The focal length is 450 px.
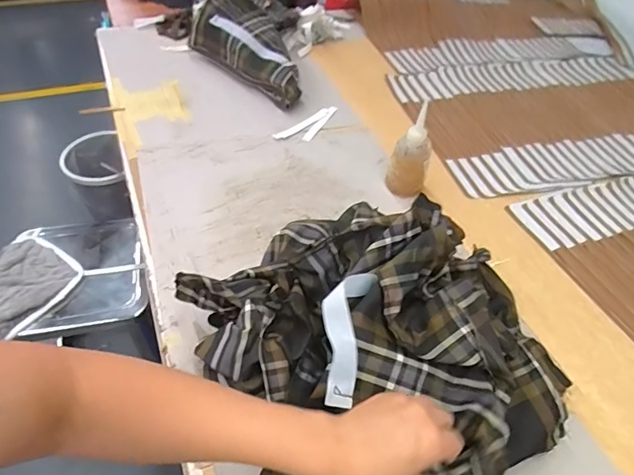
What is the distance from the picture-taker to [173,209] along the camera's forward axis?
67.9 centimetres

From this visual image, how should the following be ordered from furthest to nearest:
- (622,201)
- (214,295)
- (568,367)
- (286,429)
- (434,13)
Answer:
(434,13) > (622,201) > (568,367) > (214,295) > (286,429)

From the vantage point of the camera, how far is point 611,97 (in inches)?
40.25

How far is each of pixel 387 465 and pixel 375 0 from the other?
44.26 inches

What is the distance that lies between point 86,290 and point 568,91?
1119 mm

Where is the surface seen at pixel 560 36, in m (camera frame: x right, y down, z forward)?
(0.670, -0.554, 1.244)

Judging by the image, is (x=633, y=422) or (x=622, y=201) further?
(x=622, y=201)

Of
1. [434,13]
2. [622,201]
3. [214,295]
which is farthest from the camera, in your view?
[434,13]

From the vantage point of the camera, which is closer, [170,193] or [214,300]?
[214,300]

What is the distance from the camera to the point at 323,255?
47.6cm

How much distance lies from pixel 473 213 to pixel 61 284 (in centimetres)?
78.7

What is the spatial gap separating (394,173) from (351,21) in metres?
0.69

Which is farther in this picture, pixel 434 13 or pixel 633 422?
pixel 434 13

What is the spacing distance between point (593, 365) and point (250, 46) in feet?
2.69

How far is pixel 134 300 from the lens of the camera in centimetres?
88.9

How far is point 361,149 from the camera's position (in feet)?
2.77

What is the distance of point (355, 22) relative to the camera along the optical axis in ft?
4.07

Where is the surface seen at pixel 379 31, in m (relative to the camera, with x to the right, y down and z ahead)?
(0.155, -0.517, 1.133)

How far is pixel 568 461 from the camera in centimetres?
47.9

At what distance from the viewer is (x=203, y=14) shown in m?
0.99

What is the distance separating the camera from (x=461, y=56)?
43.64 inches

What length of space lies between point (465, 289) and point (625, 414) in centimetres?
26.2

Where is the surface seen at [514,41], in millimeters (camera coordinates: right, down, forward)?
(523, -519, 1198)
